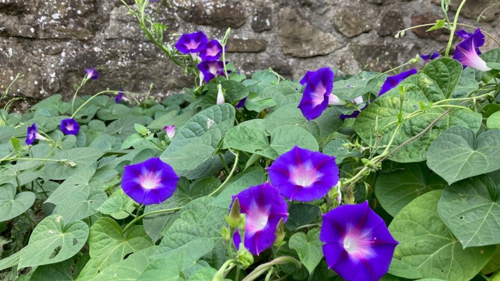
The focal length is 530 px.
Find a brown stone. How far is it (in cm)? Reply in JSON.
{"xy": [303, 36], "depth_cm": 142.2}
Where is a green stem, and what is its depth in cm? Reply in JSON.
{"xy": [464, 1], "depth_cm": 67.6}
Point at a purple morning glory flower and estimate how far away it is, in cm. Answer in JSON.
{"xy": [357, 243], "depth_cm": 48.7}
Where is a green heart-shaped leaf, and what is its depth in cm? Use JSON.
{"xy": [490, 210], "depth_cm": 51.5}
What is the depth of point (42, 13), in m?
1.349
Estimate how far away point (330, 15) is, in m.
1.413
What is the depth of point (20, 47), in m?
1.373
